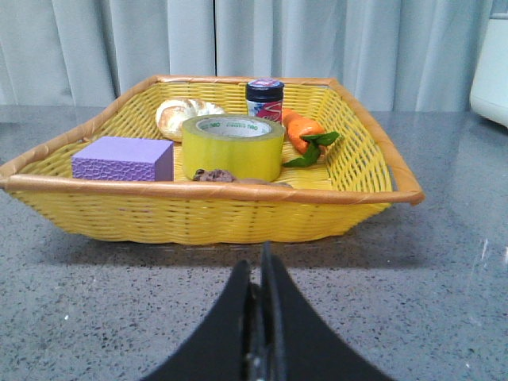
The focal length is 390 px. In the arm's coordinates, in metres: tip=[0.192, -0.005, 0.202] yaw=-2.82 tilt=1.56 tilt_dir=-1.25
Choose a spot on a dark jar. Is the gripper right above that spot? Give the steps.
Dark jar: pixel (263, 98)
Where the gripper would land: below the picture
Gap right in the picture: about 0.010 m
Gap up in the picture: about 0.382 m
Picture right, in the arm's axes = (cos(yaw), sin(yaw)) = (cos(-2.82), sin(-2.82)) = (-0.949, -0.316)
Picture up, in the arm's axes = (-sin(yaw), cos(yaw)) = (0.316, -0.949)
Move = gap right * picture right + gap up * picture up = 0.010 * (-0.949, -0.316) + 0.382 * (0.316, -0.949) = (0.111, -0.366) m
Target = tip + move = (0.192, -0.005) + (0.111, -0.366) = (0.303, -0.371) m
Distance to move = sqrt(0.111^2 + (-0.366)^2) = 0.382 m
Lined up (within 0.02 m)? 0.382 >= 0.02, so no
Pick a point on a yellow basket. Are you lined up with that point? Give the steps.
Yellow basket: pixel (239, 213)
Where the gripper would land: below the picture
Gap right in the picture: about -0.013 m
Gap up in the picture: about 0.140 m
Picture right, in the arm's axes = (cos(yaw), sin(yaw)) = (cos(-2.82), sin(-2.82)) = (-0.949, -0.316)
Picture up, in the arm's axes = (-sin(yaw), cos(yaw)) = (0.316, -0.949)
Move = gap right * picture right + gap up * picture up = -0.013 * (-0.949, -0.316) + 0.140 * (0.316, -0.949) = (0.057, -0.129) m
Target = tip + move = (0.192, -0.005) + (0.057, -0.129) = (0.249, -0.134) m
Distance to move = sqrt(0.057^2 + (-0.129)^2) = 0.141 m
Lined up (within 0.02 m)? 0.141 >= 0.02, so no
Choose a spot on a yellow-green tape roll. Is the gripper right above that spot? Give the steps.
Yellow-green tape roll: pixel (232, 146)
Where the gripper would land: below the picture
Gap right in the picture: about -0.024 m
Gap up in the picture: about 0.264 m
Picture right, in the arm's axes = (cos(yaw), sin(yaw)) = (cos(-2.82), sin(-2.82)) = (-0.949, -0.316)
Picture up, in the arm's axes = (-sin(yaw), cos(yaw)) = (0.316, -0.949)
Move = gap right * picture right + gap up * picture up = -0.024 * (-0.949, -0.316) + 0.264 * (0.316, -0.949) = (0.106, -0.243) m
Target = tip + move = (0.192, -0.005) + (0.106, -0.243) = (0.298, -0.248) m
Distance to move = sqrt(0.106^2 + (-0.243)^2) = 0.265 m
Lined up (within 0.02 m)? 0.265 >= 0.02, so no
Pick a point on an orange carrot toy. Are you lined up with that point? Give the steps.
Orange carrot toy: pixel (305, 132)
Where the gripper would land: below the picture
Gap right in the picture: about 0.058 m
Gap up in the picture: about 0.355 m
Picture right, in the arm's axes = (cos(yaw), sin(yaw)) = (cos(-2.82), sin(-2.82)) = (-0.949, -0.316)
Picture up, in the arm's axes = (-sin(yaw), cos(yaw)) = (0.316, -0.949)
Move = gap right * picture right + gap up * picture up = 0.058 * (-0.949, -0.316) + 0.355 * (0.316, -0.949) = (0.057, -0.355) m
Target = tip + move = (0.192, -0.005) + (0.057, -0.355) = (0.249, -0.360) m
Distance to move = sqrt(0.057^2 + (-0.355)^2) = 0.360 m
Lined up (within 0.02 m)? 0.360 >= 0.02, so no
